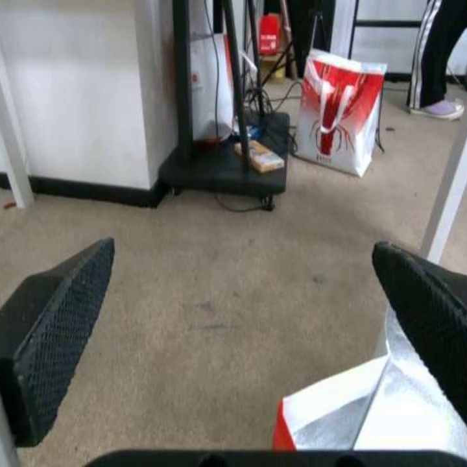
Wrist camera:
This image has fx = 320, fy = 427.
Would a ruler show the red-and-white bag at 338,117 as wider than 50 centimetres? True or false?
False
